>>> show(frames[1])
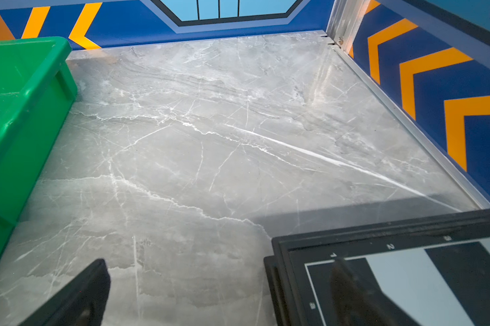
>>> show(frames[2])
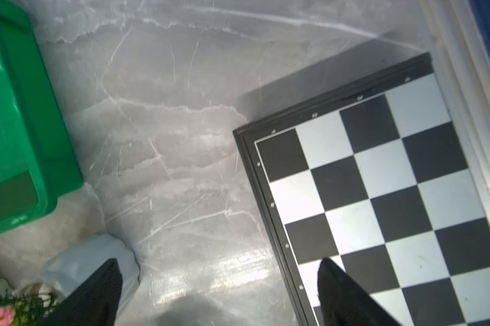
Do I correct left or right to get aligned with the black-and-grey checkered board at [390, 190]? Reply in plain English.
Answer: Going by the photo, right.
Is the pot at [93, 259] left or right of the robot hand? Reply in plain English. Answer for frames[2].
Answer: It's left for the pot at [93, 259].
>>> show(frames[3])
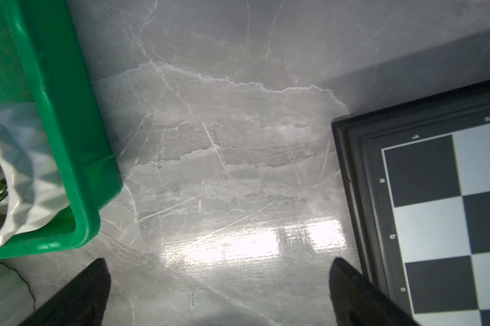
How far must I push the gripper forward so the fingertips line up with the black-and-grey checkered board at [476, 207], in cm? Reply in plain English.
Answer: Something like 3.9 cm.
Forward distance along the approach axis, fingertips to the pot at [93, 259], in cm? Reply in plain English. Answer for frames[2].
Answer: 9.0 cm from the fingertips.
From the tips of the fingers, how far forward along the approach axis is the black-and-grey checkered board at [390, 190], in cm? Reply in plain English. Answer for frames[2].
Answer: That'd be 8.2 cm.
